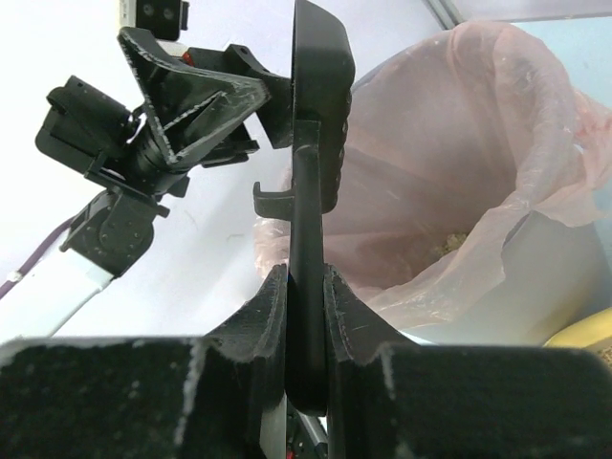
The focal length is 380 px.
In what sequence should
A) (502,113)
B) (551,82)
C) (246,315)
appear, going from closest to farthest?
1. (246,315)
2. (551,82)
3. (502,113)

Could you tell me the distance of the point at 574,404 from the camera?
0.031 metres

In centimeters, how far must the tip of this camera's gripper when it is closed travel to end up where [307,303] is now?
3.2

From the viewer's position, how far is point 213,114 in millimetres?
253

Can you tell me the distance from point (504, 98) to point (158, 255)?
620 millimetres

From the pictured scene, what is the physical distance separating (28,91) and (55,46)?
0.244ft

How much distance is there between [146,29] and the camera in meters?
0.310

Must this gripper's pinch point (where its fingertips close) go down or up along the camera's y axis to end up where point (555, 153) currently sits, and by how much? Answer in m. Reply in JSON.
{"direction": "up", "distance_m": 0.058}

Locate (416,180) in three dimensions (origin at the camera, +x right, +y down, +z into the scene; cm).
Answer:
(11.7, -5.7, 41.2)

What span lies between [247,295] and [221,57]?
22.39 inches

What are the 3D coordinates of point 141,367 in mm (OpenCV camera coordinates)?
(-15, 12, 33)

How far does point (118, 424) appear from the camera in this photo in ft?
0.100

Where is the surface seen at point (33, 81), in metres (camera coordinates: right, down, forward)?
(-0.388, -0.211, 0.518)

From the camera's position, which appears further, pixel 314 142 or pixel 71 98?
pixel 71 98

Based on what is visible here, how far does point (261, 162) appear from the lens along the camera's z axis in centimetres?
69.0

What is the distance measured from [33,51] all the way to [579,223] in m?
0.653

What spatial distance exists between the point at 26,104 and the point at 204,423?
0.655 meters

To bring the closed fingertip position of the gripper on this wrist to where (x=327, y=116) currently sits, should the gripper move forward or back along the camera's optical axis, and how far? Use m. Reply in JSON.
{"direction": "forward", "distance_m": 0.036}

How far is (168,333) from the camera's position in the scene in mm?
768

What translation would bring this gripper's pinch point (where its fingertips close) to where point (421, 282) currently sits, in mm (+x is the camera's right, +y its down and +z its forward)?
(60, 10, 49)

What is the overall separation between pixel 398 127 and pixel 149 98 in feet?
0.721

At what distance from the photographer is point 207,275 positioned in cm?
74.7

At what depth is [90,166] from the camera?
318 millimetres

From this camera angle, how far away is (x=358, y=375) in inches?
1.75

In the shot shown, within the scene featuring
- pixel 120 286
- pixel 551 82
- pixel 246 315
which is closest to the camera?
pixel 246 315

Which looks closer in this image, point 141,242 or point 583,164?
point 583,164

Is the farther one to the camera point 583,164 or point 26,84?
point 26,84
